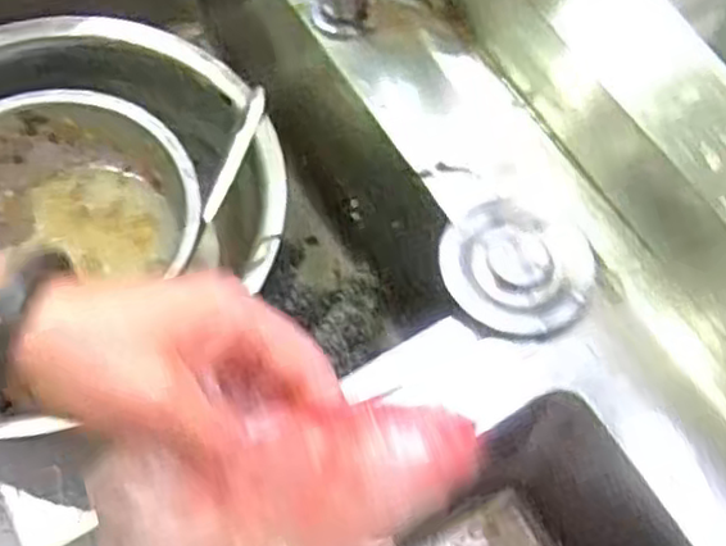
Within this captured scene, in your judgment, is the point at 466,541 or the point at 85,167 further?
the point at 85,167

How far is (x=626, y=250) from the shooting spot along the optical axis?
1.614ft

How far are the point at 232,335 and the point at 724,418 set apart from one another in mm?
284

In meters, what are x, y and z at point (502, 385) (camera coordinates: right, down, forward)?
(0.076, 0.061, 0.460)

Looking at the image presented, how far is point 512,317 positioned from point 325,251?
0.333m

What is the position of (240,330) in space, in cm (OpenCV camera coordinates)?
(-4.6, 2.2, 32.3)

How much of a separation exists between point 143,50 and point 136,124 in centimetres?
6.7

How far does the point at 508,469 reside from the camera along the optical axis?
668 millimetres

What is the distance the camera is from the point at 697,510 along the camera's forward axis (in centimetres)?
43.6

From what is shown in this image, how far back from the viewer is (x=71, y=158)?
81.8 cm

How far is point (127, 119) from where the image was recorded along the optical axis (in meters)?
0.795

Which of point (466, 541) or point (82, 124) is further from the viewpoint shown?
point (82, 124)

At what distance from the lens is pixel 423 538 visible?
668mm

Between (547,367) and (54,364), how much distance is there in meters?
0.265

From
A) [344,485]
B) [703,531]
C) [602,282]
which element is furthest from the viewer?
[602,282]

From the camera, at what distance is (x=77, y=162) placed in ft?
2.691

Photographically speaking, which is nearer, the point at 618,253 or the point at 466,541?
the point at 618,253

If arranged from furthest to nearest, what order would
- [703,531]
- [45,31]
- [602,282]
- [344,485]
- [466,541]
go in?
[45,31], [466,541], [602,282], [703,531], [344,485]

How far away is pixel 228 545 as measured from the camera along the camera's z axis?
333mm

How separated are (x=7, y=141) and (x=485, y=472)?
524 millimetres

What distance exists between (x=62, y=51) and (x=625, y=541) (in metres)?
0.633

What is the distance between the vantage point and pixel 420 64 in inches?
22.22

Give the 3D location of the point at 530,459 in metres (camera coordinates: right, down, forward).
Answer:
(0.133, 0.148, 0.665)
